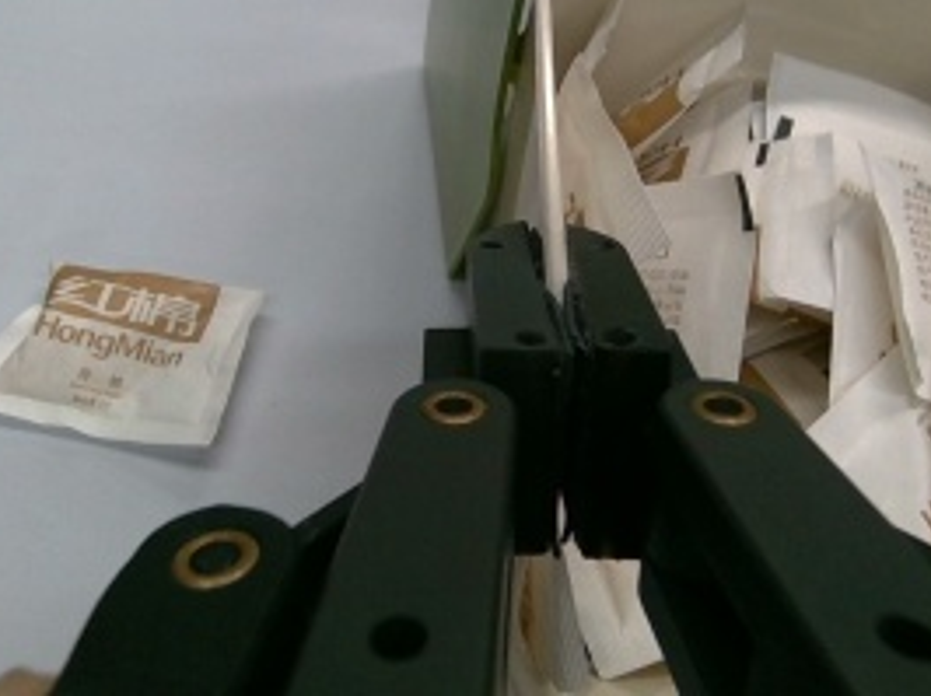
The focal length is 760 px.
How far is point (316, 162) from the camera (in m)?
0.27
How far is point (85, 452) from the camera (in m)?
0.19
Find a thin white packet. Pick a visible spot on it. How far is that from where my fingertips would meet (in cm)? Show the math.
Where the fingertips would meet: pixel (533, 290), depth ≈ 11.2 cm
Thin white packet: pixel (113, 361), depth ≈ 19.6 cm
Ahead = object depth − fingertip depth = 19.6 − 11.2 = 8.4 cm
Right of the fingertips ≈ -10.1 cm
Down from the fingertips ≈ 2.0 cm
Distance = √(ahead² + right² + down²) = √(8.4² + (-10.1)² + 2.0²) = 13.3 cm
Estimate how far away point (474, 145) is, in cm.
19.1
